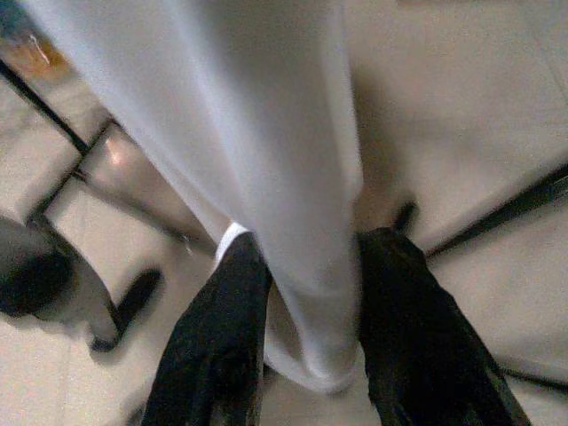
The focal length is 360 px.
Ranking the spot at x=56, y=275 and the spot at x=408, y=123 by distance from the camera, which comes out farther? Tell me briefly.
The spot at x=408, y=123, it's more distant.
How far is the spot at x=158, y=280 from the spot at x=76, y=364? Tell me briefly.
That's roughly 0.214 metres.
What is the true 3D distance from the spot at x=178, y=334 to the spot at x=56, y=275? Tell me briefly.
I'd say 0.439 metres.
